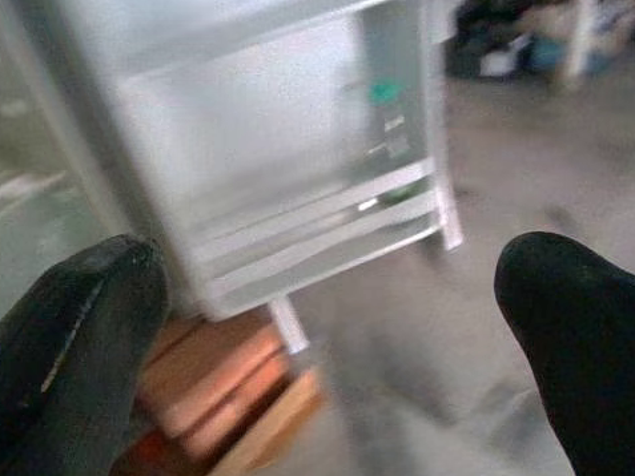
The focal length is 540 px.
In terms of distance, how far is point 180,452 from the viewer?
0.820 m

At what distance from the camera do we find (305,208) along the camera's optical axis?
0.682m

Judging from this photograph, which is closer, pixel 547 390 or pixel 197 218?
pixel 547 390

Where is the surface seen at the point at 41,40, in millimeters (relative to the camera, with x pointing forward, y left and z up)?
(525, 272, 195)

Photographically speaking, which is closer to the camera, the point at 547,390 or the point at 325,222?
the point at 547,390

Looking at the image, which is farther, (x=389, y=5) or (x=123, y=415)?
(x=389, y=5)

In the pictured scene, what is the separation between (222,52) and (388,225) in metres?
0.314

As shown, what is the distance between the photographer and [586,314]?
0.077m

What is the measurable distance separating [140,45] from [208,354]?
0.431 m

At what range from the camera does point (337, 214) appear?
27.76 inches

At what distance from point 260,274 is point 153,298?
585 millimetres

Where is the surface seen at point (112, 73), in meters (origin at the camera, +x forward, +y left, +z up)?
(0.501, 0.192, 0.154)

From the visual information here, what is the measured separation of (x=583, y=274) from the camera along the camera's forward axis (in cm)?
8.0

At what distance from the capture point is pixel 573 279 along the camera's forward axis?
8.1cm

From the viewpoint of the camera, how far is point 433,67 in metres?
0.621

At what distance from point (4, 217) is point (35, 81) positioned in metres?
0.225

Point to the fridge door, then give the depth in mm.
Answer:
(274, 116), 666 mm

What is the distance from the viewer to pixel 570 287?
81mm
